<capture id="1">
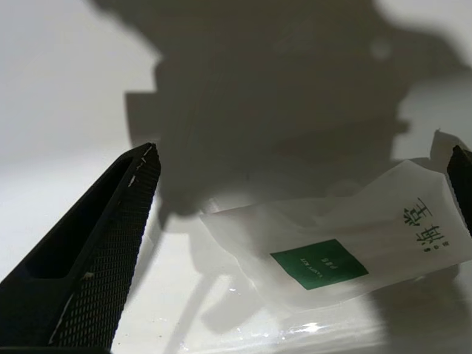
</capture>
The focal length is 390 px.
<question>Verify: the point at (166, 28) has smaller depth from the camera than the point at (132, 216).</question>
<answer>no</answer>
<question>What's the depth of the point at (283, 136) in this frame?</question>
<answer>14.9 cm</answer>
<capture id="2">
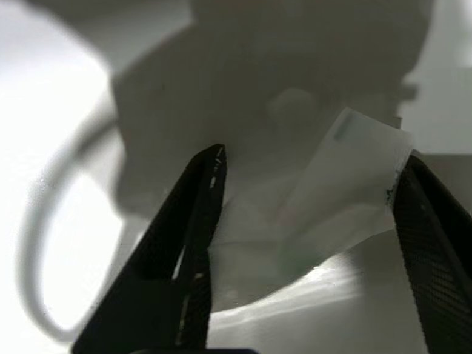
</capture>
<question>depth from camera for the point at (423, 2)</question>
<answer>10.1 cm</answer>
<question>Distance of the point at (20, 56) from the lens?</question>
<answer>11.7 cm</answer>
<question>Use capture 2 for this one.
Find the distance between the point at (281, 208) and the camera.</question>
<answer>12.0 cm</answer>
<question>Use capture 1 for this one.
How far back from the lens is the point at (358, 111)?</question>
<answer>14.2 cm</answer>
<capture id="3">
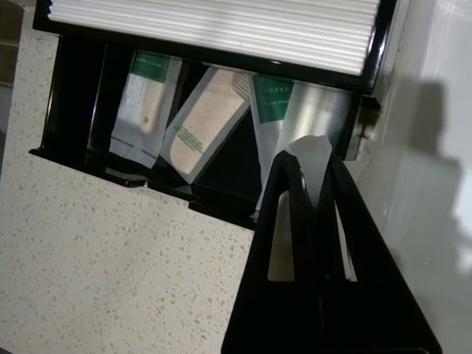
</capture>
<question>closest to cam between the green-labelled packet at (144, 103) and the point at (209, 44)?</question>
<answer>the point at (209, 44)</answer>
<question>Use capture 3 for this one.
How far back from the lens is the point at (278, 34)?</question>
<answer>19.1 cm</answer>
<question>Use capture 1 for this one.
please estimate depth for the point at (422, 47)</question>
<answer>13.0 cm</answer>
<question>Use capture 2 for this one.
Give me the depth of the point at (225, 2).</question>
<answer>10.7 cm</answer>
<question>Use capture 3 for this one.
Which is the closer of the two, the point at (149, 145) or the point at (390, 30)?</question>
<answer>the point at (390, 30)</answer>
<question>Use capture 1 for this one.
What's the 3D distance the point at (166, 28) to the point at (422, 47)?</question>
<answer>8.9 cm</answer>
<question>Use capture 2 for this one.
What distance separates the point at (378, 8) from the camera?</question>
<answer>10.4 cm</answer>
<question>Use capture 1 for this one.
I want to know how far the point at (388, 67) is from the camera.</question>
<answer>13.5 cm</answer>
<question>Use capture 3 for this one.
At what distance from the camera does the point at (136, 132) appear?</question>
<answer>28.7 cm</answer>
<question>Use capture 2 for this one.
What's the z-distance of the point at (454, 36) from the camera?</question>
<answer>10.4 cm</answer>
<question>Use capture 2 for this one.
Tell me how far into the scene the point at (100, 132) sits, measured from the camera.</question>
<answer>12.8 cm</answer>
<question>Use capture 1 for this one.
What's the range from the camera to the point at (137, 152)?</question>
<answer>11.5 cm</answer>
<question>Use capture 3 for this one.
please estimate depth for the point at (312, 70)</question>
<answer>18.6 cm</answer>
